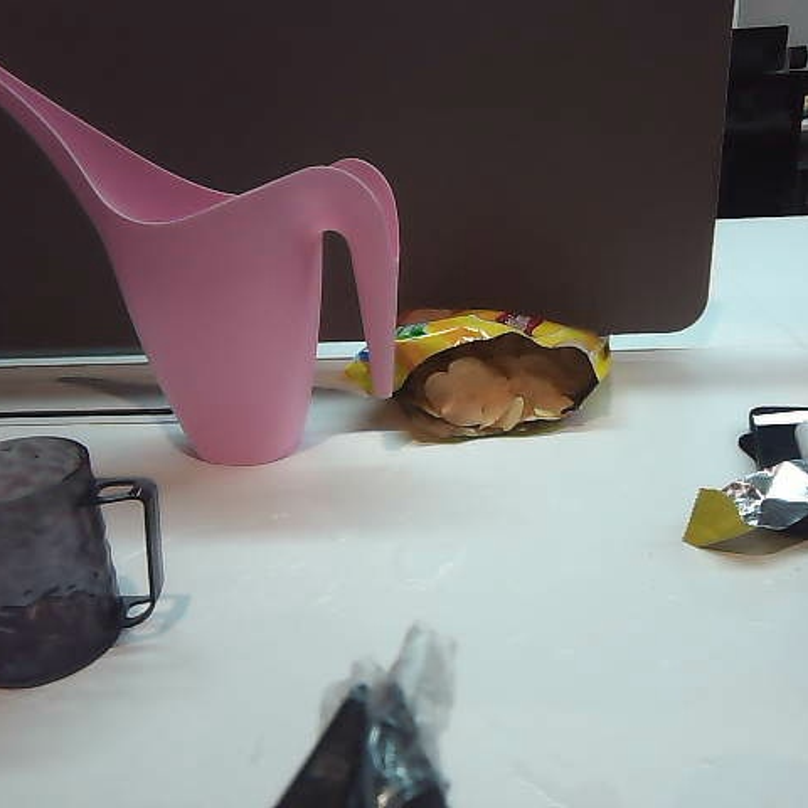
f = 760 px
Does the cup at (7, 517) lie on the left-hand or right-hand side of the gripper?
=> Left
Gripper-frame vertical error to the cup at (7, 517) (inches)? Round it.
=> Down 5 inches
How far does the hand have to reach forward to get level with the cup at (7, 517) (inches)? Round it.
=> Approx. 8 inches
